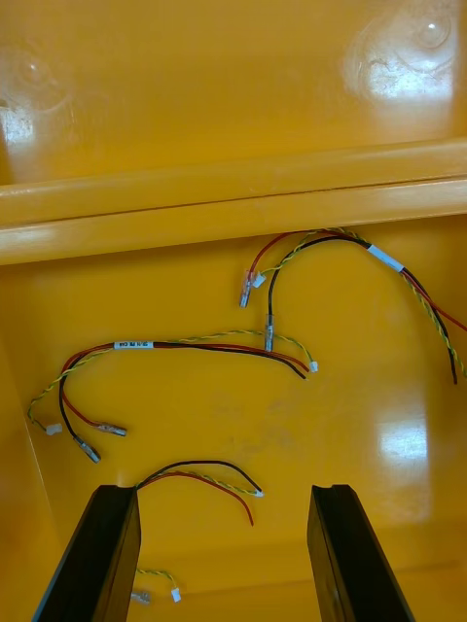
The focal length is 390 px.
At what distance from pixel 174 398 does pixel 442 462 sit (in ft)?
0.633

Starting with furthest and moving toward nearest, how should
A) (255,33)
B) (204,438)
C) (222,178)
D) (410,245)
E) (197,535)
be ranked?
(197,535), (204,438), (410,245), (255,33), (222,178)

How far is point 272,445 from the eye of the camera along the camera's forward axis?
0.845ft

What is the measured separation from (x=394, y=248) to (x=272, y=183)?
110mm

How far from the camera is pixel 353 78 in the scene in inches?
7.99

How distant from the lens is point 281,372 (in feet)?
0.800

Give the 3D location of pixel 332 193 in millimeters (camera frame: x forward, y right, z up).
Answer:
(156, 43, 48)

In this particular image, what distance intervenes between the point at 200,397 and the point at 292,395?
0.059 meters

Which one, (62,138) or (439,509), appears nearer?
(62,138)

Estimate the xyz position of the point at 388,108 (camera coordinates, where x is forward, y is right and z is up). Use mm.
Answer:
(208, 89, 111)

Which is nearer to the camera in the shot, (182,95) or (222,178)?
(222,178)

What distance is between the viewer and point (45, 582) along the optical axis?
0.253 meters

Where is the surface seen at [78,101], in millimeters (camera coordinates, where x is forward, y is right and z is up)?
(199, -77, 110)

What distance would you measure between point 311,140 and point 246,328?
113 millimetres

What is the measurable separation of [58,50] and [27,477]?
0.820 feet

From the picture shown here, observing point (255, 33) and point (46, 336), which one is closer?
point (255, 33)

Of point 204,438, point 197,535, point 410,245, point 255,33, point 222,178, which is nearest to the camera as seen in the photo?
point 222,178

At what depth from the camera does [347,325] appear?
23.7 centimetres

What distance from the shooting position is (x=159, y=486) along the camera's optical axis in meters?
0.262

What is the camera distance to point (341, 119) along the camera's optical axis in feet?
0.683

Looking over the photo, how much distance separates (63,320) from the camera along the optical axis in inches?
9.01

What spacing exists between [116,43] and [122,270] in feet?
0.384

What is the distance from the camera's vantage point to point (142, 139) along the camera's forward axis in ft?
0.675
